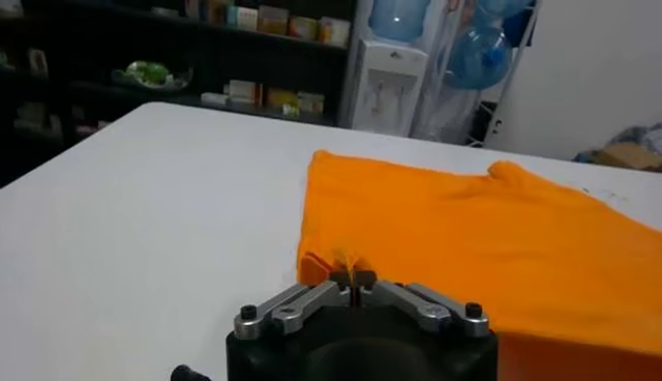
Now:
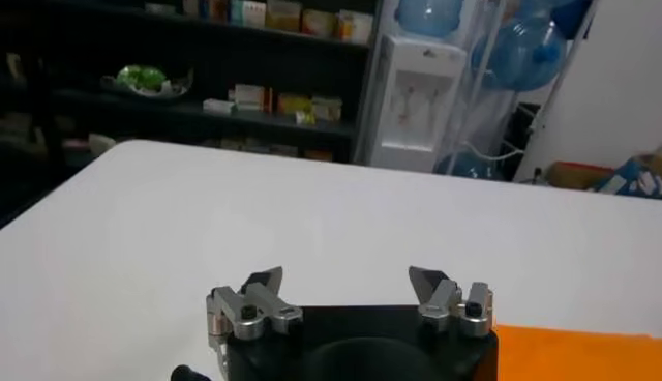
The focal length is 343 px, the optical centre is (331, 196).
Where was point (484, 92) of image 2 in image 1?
[449, 91]
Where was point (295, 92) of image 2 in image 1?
[282, 88]
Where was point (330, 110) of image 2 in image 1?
[314, 103]
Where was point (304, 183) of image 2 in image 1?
[270, 131]
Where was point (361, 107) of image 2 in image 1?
[341, 102]
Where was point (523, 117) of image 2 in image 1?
[485, 114]
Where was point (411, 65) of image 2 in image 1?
[380, 65]
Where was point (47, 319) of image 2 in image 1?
[121, 173]
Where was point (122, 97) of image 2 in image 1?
[130, 89]
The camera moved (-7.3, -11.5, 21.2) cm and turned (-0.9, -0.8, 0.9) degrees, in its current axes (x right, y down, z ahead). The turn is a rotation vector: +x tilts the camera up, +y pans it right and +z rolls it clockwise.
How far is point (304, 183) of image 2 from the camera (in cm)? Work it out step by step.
In image 1: (270, 131)
Lens distortion: small
Without the rotation = (270, 131) rotated by (0.9, 0.8, -0.9) degrees = (274, 126)
Disparity in y = 126 - 183 = -57 px
Pixels from centre = 126 - 196 = -70 px
Depth = (focal length * move down - pixels from centre * move ahead) / disparity = (343 * (-11.5) - (-70) * 21.2) / (-57) = (-3944.5 - (-1484)) / (-57) = -2460.5 / (-57) = 43.2 cm
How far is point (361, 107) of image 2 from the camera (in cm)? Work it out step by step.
In image 1: (341, 102)
Lens distortion: small
Without the rotation = (341, 102) rotated by (0.9, 0.8, -0.9) degrees = (344, 96)
Disparity in x = 344 - 361 = -17 px
Pixels from centre = 344 - 331 = 13 px
Depth = (focal length * move right - pixels from centre * move ahead) / disparity = (343 * (-7.3) - 13 * 21.2) / (-17) = (-2503.9 - 275.6) / (-17) = -2779.5 / (-17) = 163.5 cm
